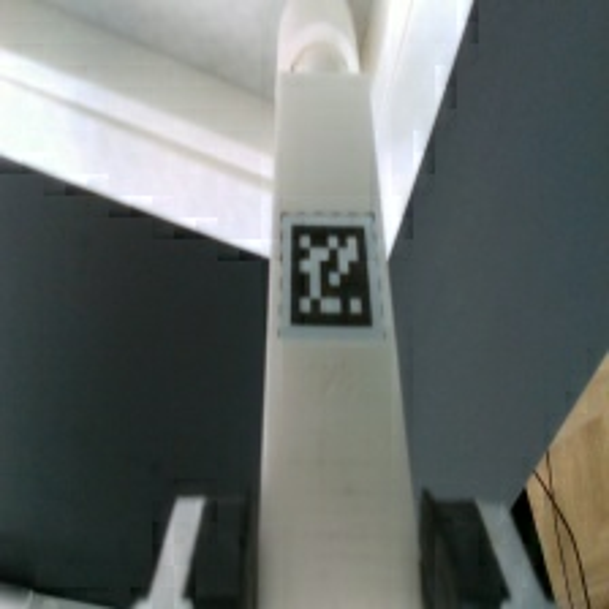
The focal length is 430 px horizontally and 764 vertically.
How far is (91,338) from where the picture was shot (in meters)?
0.250

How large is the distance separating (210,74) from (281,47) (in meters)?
0.040

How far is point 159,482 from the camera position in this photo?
0.306 m

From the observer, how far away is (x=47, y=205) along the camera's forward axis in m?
0.215

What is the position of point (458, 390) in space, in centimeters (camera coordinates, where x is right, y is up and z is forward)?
(9.7, -3.3, 28.1)

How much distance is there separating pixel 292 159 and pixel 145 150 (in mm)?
86

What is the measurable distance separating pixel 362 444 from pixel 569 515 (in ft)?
7.077

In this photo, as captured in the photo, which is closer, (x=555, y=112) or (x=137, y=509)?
(x=555, y=112)

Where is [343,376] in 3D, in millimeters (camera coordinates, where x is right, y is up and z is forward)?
(7, -8, 83)

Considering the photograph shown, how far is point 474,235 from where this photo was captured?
23.2 cm

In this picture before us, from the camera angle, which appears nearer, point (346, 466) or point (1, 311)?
point (346, 466)

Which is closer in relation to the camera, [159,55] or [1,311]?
[159,55]

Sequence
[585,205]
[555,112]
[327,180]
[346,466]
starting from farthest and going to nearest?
[585,205]
[555,112]
[327,180]
[346,466]

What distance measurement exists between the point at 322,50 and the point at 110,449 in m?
0.221

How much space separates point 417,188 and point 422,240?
0.020 m

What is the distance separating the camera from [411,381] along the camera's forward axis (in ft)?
0.906

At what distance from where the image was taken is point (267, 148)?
176mm

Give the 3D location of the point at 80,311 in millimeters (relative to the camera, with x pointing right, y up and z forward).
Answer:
(-128, -4, 242)

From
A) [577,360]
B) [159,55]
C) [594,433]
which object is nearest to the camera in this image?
[159,55]

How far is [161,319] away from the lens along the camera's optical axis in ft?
0.810

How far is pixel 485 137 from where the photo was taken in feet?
0.687

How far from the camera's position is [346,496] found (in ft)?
0.247
